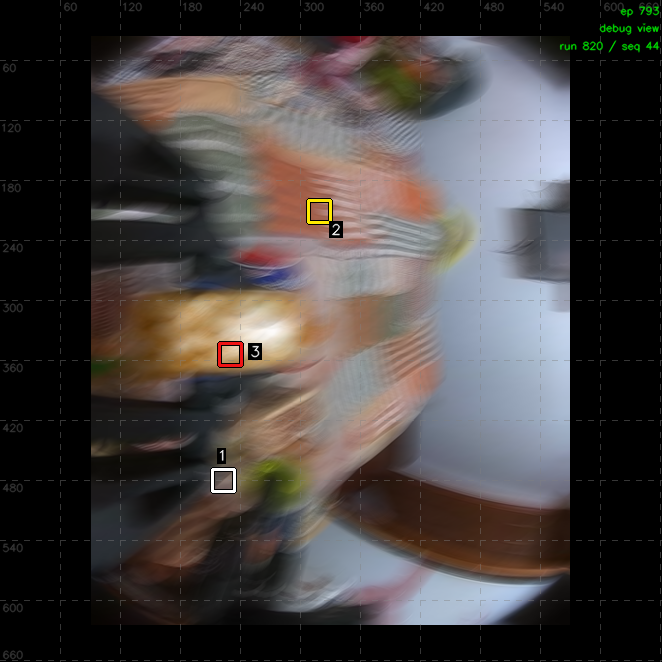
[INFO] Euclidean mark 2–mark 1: 413 mm
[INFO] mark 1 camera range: 182 mm
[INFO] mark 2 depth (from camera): 349 mm
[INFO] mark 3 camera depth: 75 mm
